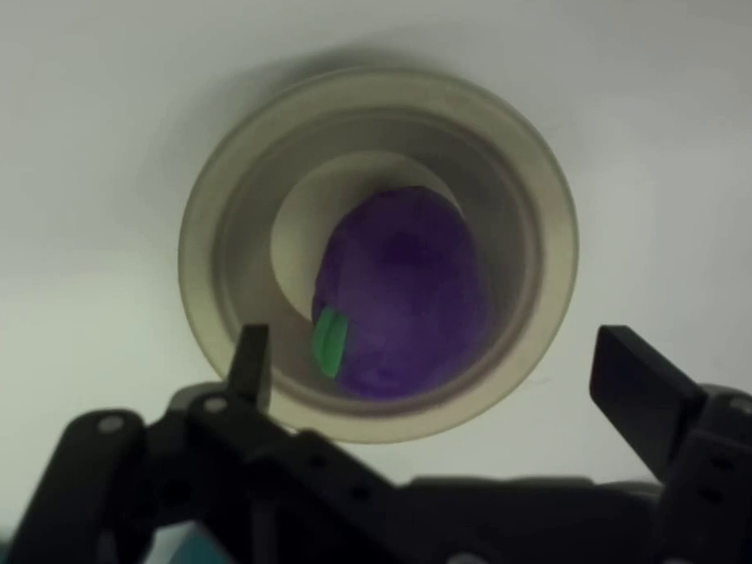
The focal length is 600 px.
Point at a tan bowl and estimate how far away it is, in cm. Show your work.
Position in the image: (556, 255)
Opposite edges: (179, 255), (577, 255)
Size in pixels = 577 − 179 = 398 px
True size ≈ 16.0 cm
Depth = focal length × true size ÷ size in pixels = 600 × 16.0 ÷ 398 = 24.1 cm
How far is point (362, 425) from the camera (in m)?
0.255
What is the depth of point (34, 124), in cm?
25.2
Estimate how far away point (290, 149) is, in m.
0.244
